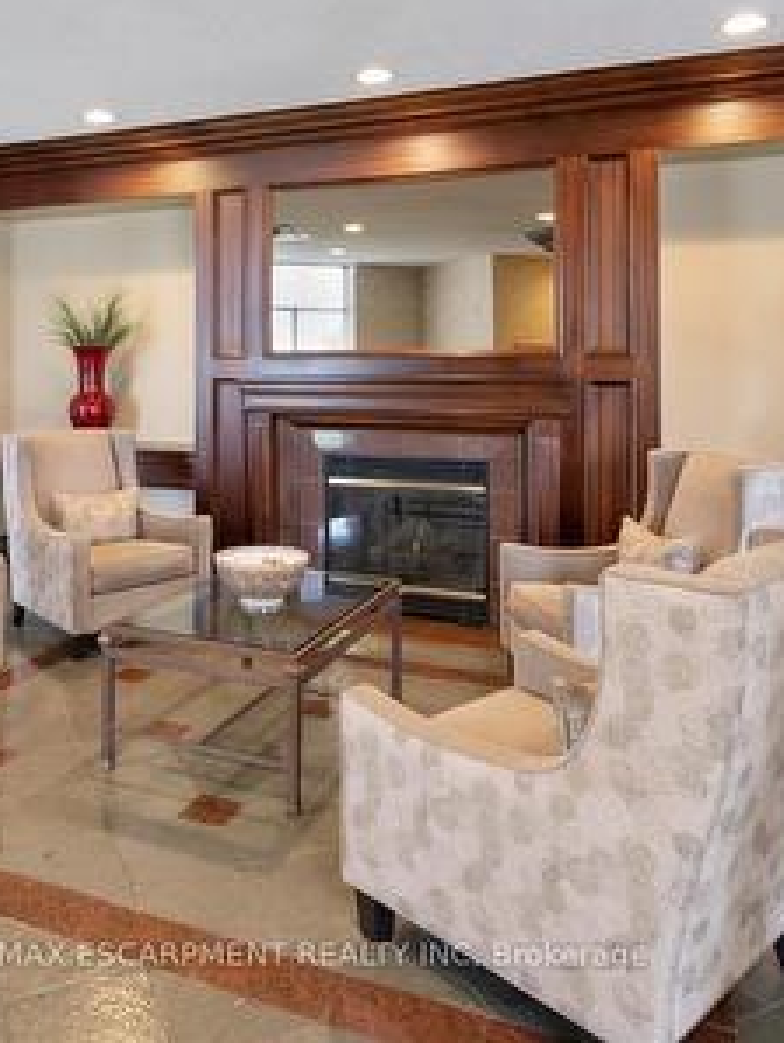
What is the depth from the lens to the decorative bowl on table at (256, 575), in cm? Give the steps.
Opposite edges: (214, 562), (309, 562)
Physical size across the view ≈ 33.9 cm
Size in the image = 309 − 214 = 95 px
Focal length ≈ 910 px
Distance = focal length × physical size / size in the image = 910 × 33.9 / 95 = 324.7 cm
